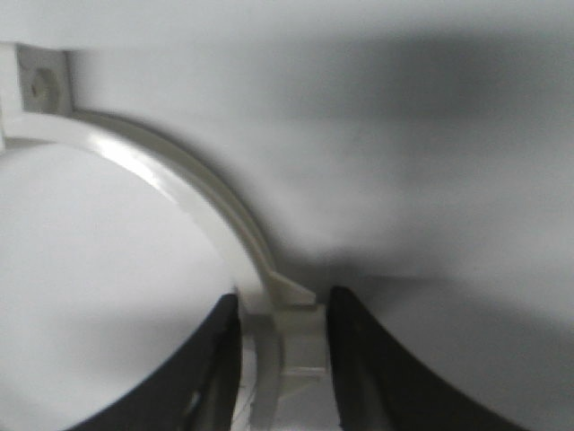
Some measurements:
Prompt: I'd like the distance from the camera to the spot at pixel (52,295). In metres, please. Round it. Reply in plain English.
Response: The spot at pixel (52,295) lies at roughly 0.13 m from the camera.

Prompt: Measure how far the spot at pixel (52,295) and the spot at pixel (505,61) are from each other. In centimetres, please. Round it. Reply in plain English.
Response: The spot at pixel (52,295) and the spot at pixel (505,61) sit about 14 cm from each other.

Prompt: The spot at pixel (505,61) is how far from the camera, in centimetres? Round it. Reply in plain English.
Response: The estimated depth of the spot at pixel (505,61) from the camera is 11 cm.

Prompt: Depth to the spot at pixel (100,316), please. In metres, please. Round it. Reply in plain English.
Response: Relative to the camera, the spot at pixel (100,316) sits at a depth of 0.13 m.

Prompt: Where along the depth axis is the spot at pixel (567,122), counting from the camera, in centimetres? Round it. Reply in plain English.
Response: Relative to the camera, the spot at pixel (567,122) sits at a depth of 11 cm.

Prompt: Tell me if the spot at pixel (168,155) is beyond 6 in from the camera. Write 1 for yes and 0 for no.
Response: 0

